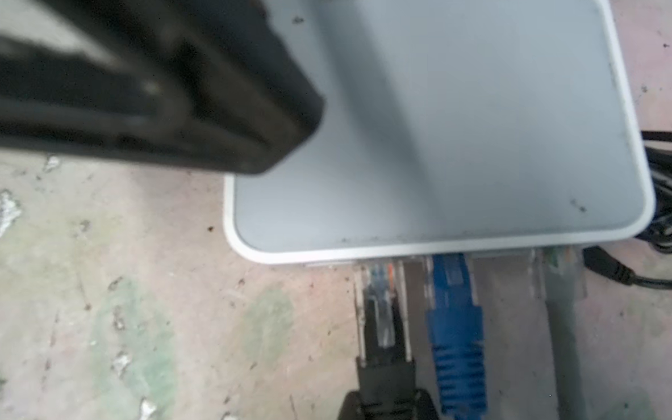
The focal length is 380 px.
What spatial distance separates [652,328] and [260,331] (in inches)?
5.21

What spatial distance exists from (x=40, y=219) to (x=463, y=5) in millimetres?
124

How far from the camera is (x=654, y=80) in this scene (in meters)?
0.14

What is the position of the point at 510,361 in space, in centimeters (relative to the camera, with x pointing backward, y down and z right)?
(-11.6, 4.4, 5.5)

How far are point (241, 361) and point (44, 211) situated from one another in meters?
0.06

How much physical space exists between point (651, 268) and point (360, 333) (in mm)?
116

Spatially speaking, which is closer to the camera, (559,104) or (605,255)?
(559,104)

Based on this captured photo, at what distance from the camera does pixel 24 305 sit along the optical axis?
0.351 ft

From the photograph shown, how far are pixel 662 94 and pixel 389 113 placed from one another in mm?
135

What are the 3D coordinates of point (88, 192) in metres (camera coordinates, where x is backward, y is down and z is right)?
(-0.113, -0.005, -0.066)

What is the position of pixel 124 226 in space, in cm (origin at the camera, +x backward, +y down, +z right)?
(-11.2, 0.4, -5.6)

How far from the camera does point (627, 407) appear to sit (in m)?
0.12

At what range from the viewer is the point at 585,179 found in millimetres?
88

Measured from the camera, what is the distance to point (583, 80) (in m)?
0.09

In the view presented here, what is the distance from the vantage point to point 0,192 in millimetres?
111

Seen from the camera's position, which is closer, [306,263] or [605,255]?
[306,263]

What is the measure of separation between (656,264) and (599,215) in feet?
0.23

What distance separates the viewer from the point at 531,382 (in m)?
0.12

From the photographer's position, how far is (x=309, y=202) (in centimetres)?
9.2

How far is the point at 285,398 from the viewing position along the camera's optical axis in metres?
0.11
